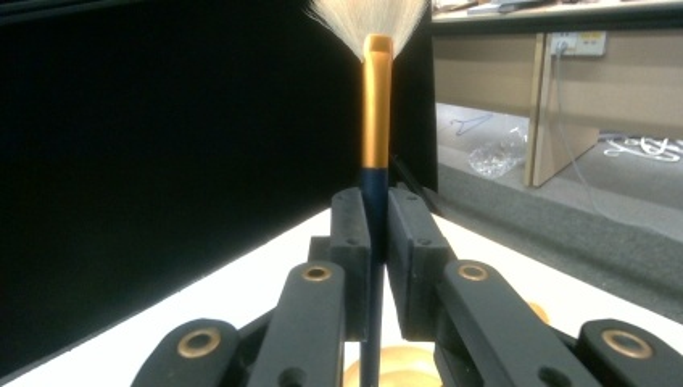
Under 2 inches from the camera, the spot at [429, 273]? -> No.
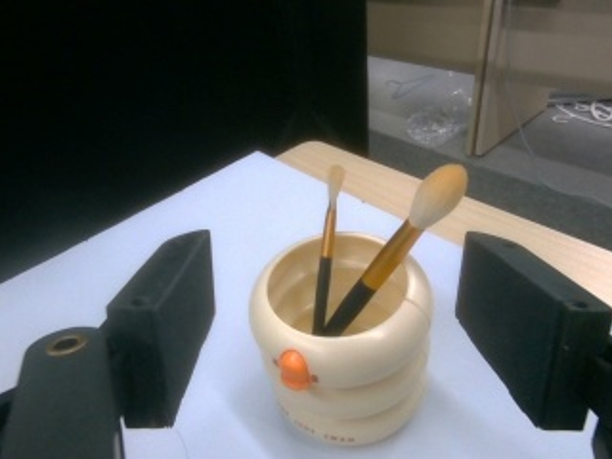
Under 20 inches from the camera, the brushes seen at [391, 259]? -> Yes.
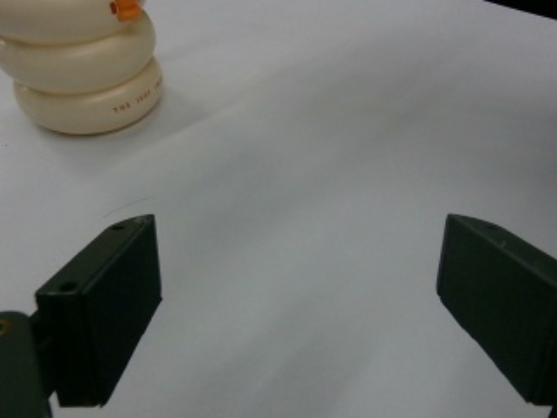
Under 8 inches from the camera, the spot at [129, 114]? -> No.
